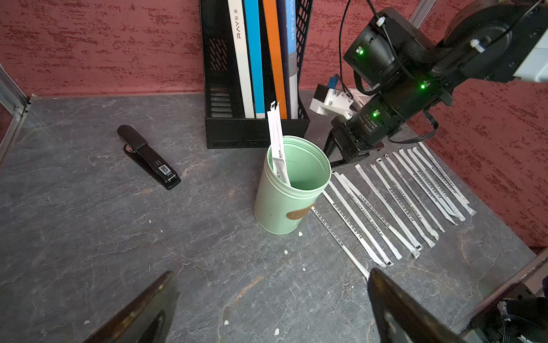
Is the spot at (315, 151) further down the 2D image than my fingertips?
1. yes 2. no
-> 2.
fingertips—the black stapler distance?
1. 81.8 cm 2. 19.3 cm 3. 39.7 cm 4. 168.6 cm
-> 3.
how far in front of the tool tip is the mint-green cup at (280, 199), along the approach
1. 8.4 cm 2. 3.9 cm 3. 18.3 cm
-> 3.
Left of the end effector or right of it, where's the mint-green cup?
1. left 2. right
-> 2.
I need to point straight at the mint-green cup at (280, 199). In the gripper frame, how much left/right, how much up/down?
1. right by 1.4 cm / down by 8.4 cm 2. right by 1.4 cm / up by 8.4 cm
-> 1.
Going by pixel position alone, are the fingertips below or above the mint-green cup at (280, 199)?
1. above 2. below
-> 2.
